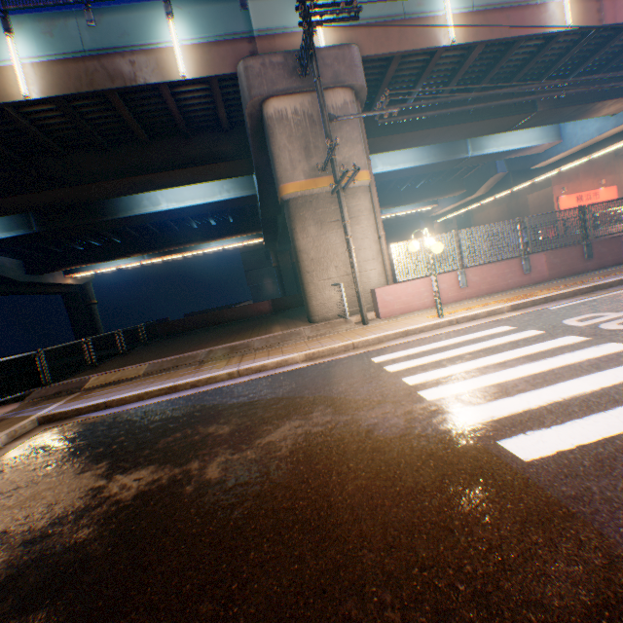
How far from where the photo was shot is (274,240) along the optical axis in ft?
113

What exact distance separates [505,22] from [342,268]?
11.6 meters

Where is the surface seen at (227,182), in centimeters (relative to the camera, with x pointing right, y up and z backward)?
(-529, 810, -1956)

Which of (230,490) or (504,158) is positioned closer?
(230,490)

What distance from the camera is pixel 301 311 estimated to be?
17734 millimetres

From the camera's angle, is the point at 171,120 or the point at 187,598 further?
the point at 171,120

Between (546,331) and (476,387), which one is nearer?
(476,387)

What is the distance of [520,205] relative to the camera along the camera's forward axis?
1368 inches

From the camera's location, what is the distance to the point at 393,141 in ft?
52.6

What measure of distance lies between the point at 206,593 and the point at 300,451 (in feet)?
5.32

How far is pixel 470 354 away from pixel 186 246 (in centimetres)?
3141

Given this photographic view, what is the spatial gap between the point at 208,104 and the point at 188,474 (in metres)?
14.1

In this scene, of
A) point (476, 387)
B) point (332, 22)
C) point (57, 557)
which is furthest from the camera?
point (332, 22)

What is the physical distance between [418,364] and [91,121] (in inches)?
591

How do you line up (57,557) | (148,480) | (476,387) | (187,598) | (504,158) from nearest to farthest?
(187,598)
(57,557)
(148,480)
(476,387)
(504,158)

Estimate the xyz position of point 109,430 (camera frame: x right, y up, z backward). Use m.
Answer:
(-3.62, -2.14, -5.58)

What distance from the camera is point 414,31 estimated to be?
11656 mm

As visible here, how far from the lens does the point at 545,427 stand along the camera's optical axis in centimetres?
302

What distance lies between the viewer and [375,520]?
2340 millimetres

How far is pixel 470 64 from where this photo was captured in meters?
13.7

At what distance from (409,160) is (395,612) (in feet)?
76.9

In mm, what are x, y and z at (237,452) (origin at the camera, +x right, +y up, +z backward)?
(-914, -1726, -3822)

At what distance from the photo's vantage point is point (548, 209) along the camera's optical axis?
31.6m
